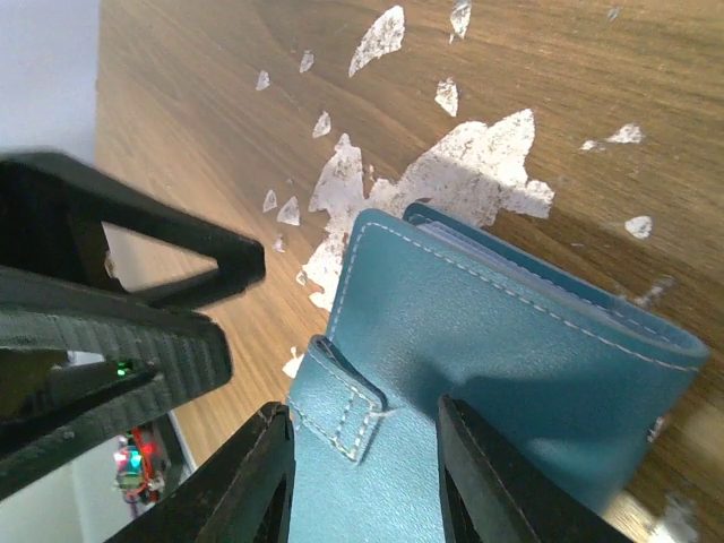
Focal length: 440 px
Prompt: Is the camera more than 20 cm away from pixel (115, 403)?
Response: No

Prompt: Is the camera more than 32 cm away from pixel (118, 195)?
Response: No

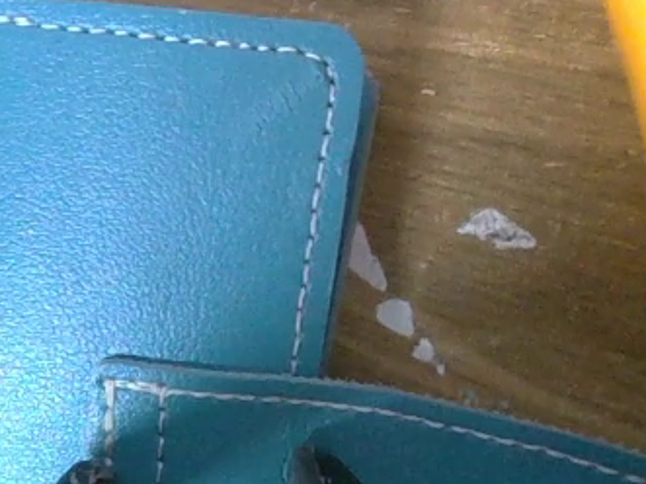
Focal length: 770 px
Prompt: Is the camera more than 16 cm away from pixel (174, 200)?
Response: No

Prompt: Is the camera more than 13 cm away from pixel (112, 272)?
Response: No

